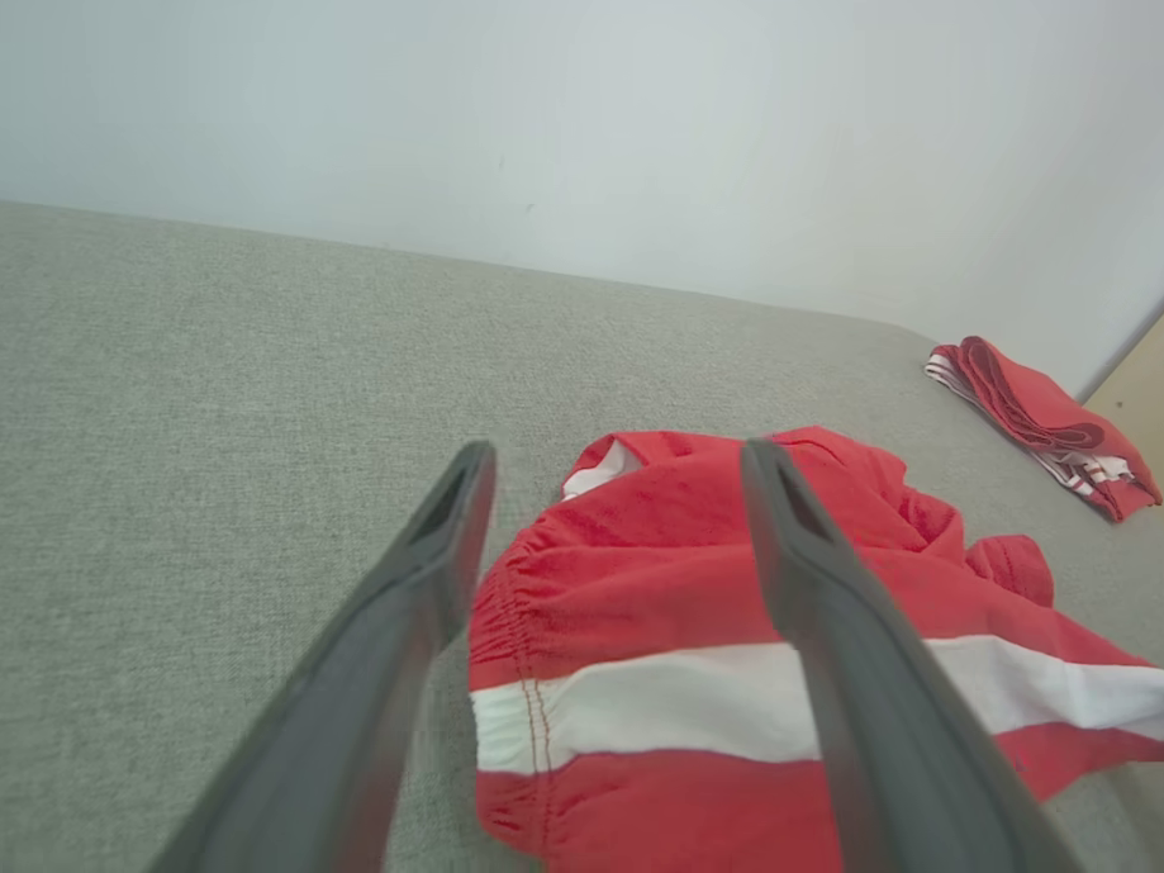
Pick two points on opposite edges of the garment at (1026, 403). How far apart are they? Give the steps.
True size ≈ 20.9 cm
Opposite edges: (953, 344), (1149, 505)
Size in pixels = sqrt((1149 - 953)^2 + (505 - 344)^2) = 254 px
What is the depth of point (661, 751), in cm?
16.6
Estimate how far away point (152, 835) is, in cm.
13.4
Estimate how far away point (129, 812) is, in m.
0.135
